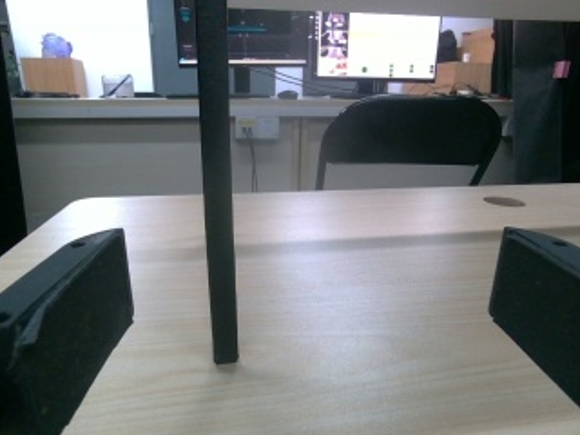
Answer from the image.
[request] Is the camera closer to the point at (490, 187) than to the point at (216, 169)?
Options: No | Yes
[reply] No
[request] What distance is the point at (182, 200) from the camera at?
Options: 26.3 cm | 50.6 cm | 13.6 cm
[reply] 50.6 cm
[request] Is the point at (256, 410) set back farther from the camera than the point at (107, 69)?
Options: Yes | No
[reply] No
